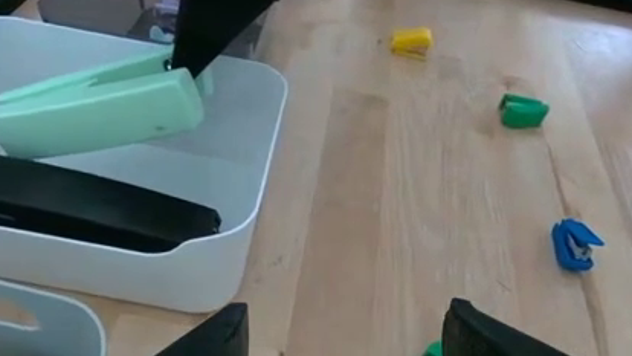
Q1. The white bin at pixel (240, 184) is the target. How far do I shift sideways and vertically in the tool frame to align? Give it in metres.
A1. Left by 0.050m, then down by 0.029m

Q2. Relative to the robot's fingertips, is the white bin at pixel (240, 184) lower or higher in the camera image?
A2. Higher

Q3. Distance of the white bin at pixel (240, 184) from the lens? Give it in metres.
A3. 0.342m

